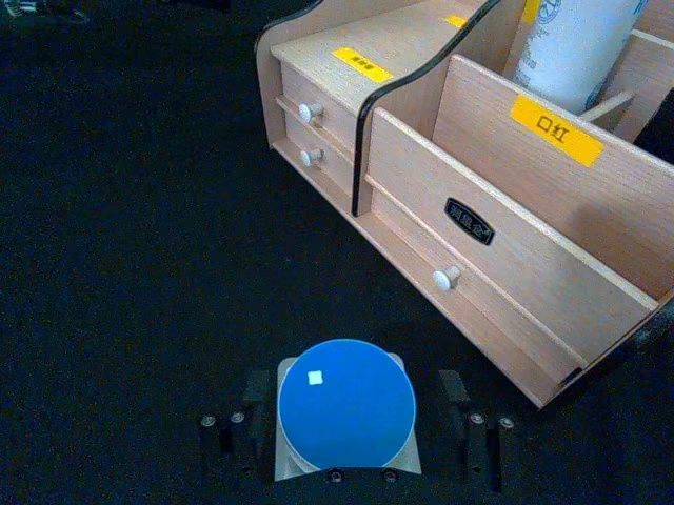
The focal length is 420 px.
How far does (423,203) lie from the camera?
0.23 metres

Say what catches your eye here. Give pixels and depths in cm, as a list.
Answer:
- blue-lidded jar [349,405]: 16.0 cm

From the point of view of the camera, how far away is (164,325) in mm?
246

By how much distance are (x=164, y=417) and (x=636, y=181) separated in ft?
0.83

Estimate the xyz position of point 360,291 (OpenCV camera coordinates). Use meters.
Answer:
(0.017, 0.025, 0.262)

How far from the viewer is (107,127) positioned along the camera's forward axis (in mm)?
365

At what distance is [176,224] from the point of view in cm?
29.6

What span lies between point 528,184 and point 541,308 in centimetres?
7.9

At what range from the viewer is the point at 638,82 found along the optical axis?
21.9 centimetres

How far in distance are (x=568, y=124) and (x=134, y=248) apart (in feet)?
0.88

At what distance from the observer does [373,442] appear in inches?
5.96

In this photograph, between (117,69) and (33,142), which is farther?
(117,69)

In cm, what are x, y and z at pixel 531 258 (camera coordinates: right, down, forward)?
(8.7, 0.2, 18.2)

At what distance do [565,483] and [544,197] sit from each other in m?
0.14

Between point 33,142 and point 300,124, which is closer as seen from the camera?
point 300,124

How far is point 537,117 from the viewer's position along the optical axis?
0.692 ft

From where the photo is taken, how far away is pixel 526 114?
21.5cm
